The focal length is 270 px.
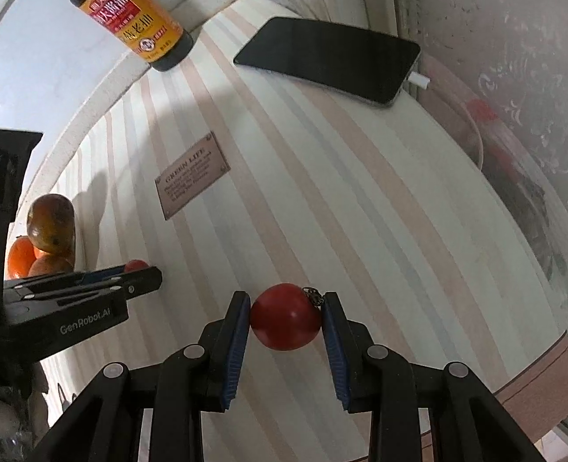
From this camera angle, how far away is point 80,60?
0.768 feet

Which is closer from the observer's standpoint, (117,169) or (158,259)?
(158,259)

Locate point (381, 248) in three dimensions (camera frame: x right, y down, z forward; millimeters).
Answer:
(57, 11, 155)

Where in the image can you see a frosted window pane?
(530,61)

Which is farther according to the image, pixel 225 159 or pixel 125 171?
pixel 125 171

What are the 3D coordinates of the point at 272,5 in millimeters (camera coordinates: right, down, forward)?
(-13, -265, 243)

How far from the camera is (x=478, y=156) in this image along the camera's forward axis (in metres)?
0.148

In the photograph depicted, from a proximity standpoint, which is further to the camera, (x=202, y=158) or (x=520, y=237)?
(x=202, y=158)

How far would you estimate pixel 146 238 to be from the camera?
0.229m

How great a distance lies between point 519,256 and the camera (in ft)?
0.398

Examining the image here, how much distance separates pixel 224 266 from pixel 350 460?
0.165 metres

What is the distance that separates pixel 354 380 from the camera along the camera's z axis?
6.7 centimetres

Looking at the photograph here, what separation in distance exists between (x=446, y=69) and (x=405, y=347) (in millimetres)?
292

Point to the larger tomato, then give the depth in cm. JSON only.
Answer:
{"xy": [285, 317], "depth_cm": 10.6}

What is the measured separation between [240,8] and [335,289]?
34.9 cm

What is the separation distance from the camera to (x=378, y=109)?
17.3 centimetres

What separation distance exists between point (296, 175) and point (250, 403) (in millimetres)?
163

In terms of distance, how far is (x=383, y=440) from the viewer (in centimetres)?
4.2

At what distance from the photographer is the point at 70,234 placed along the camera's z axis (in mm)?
219
